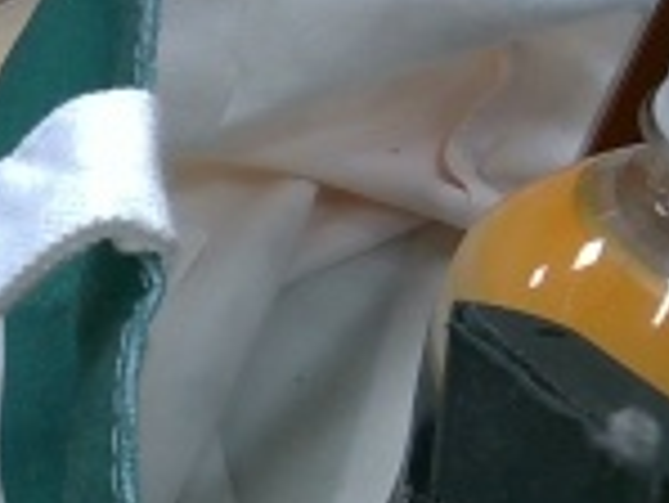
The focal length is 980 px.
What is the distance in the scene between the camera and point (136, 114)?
9.8 cm

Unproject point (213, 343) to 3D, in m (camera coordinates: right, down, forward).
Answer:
(-0.034, 0.026, 0.273)

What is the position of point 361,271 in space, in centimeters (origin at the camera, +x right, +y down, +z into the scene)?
(0.7, 0.7, 32.1)

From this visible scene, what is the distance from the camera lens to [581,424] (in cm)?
8.0

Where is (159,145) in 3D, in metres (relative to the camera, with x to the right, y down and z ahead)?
(-0.018, -0.011, 0.101)

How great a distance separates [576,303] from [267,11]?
15.3 centimetres

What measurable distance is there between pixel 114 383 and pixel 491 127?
0.806 feet

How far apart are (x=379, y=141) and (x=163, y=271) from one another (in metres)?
0.220

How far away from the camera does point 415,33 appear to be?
281mm

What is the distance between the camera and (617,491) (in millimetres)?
76

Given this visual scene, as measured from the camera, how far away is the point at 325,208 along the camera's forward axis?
0.326m

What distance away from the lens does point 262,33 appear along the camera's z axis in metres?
0.258

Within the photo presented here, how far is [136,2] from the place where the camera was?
0.126 metres

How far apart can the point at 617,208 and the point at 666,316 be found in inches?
0.57

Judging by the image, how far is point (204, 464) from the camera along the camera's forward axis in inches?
9.76

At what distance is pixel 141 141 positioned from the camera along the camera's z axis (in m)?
0.100

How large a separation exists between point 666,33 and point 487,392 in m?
0.150
